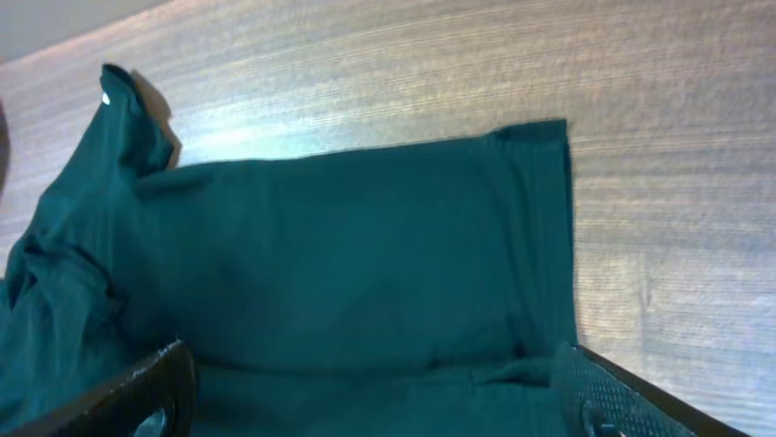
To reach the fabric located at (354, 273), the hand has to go left.
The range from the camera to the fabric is 29 centimetres.
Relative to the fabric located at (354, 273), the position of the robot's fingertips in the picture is lower.
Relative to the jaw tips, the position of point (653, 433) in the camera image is lower.
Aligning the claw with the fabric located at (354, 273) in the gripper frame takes 2 centimetres left and 8 centimetres down.
